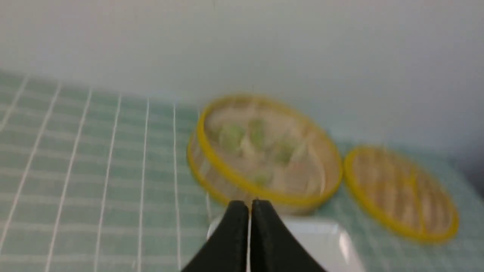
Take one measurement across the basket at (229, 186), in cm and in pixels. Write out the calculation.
Real size: about 26.5 cm
Opposite edges: (189, 142), (342, 166)
Size in pixels = sqrt((342 - 189)^2 + (166 - 142)^2) = 155 px
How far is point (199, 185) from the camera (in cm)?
51.8
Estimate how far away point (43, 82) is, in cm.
54.4
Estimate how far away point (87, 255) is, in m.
0.385
